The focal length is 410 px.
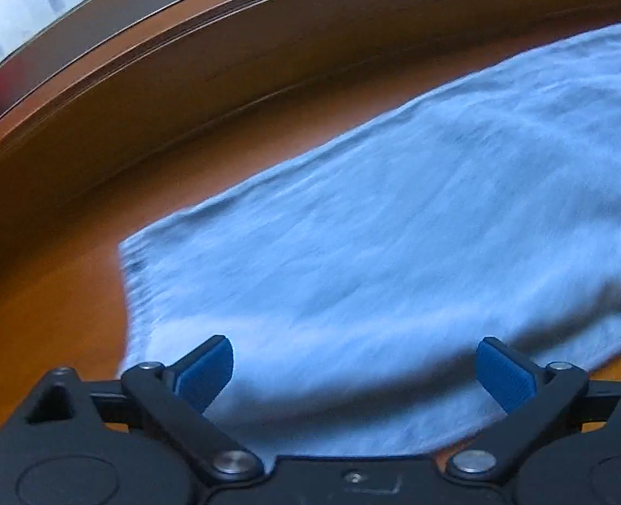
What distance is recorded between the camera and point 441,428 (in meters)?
0.146

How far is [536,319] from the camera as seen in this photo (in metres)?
0.153

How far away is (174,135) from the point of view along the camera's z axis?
1.006 ft

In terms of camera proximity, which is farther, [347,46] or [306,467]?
[347,46]

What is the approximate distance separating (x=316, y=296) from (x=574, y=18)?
35.9cm

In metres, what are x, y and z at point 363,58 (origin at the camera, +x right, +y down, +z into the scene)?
(0.039, -0.155, 0.300)

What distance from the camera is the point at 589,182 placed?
18.0cm

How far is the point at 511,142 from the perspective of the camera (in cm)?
21.0

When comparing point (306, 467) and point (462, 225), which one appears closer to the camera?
point (306, 467)

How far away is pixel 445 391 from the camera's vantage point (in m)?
0.153

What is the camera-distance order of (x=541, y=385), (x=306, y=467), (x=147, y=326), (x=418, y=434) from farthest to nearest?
(x=147, y=326) → (x=418, y=434) → (x=541, y=385) → (x=306, y=467)

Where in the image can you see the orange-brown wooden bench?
(35,309)

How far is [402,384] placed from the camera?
6.19 inches

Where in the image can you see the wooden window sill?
(291, 18)

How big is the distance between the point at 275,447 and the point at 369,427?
41mm

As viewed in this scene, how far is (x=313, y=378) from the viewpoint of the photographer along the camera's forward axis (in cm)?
16.6

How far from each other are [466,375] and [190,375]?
0.108 metres

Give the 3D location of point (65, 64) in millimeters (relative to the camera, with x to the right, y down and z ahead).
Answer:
(-253, -186, 330)

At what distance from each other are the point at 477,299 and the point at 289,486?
0.446ft
